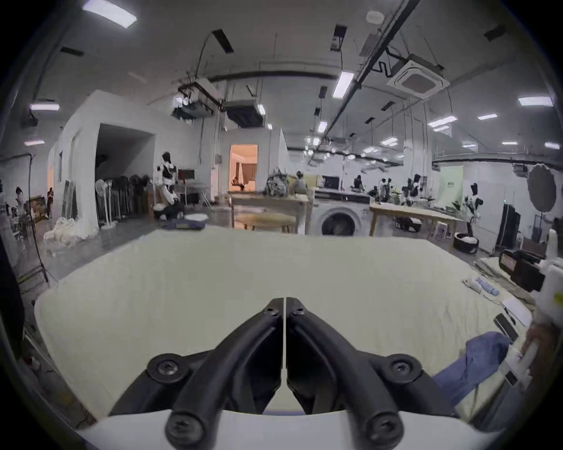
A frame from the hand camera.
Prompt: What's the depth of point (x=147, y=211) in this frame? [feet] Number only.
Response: 12.0

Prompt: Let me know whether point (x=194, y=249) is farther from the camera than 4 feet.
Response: No

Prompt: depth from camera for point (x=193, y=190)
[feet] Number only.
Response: 16.5

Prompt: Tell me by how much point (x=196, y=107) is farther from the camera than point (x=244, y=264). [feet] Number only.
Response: 11.4

